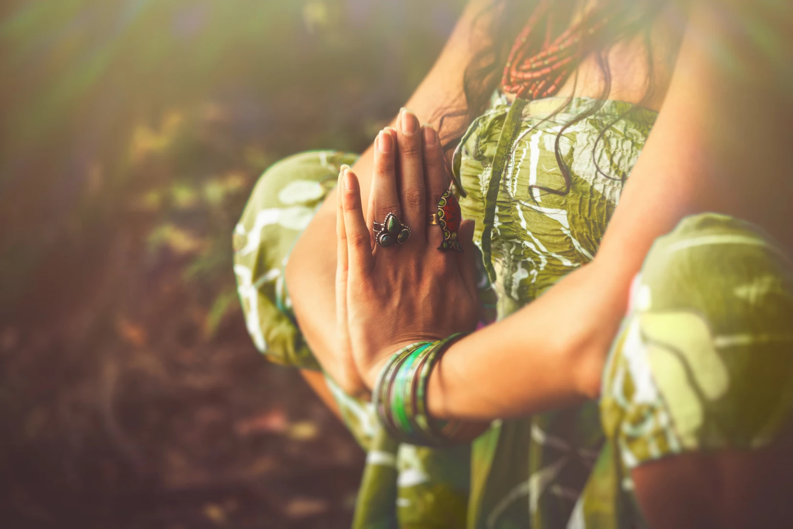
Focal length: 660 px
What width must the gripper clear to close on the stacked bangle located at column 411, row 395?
Around 6.5 cm
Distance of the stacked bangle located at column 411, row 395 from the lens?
Around 42.5 cm
